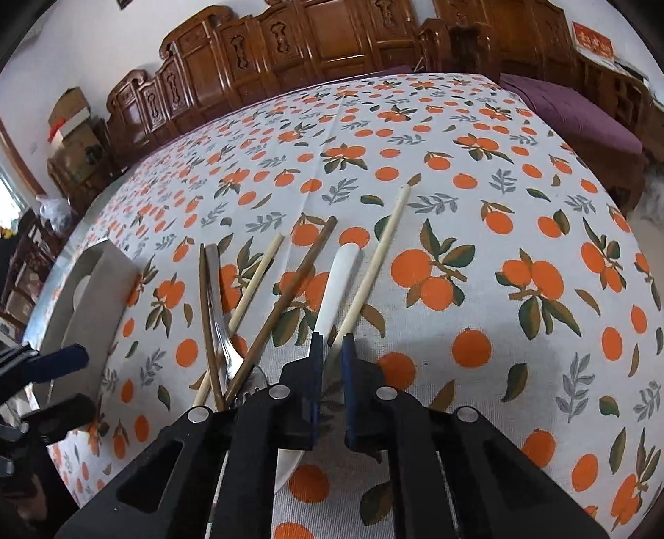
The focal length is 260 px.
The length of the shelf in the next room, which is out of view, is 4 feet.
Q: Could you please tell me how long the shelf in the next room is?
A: The shelf in the next room is 4 feet long.
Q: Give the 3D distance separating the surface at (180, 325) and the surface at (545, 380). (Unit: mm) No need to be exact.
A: 239 millimetres.
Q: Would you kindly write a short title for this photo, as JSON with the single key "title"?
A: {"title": "Utensils on a Patterned Tablecloth"}
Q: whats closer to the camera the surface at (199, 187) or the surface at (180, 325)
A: The surface at (180, 325).
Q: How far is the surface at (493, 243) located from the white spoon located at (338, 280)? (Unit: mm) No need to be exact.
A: 102 millimetres.
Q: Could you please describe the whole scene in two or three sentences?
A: A black gripper reaches over a table covered with a white cloth printed with oranges and leaves, where chopsticks and spoons lie in a loose group. A pale rectangular tray sits near the left edge of the table. Behind it are carved wooden seats, one of which has a purple cushion.
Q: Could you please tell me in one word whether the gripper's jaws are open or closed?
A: Open
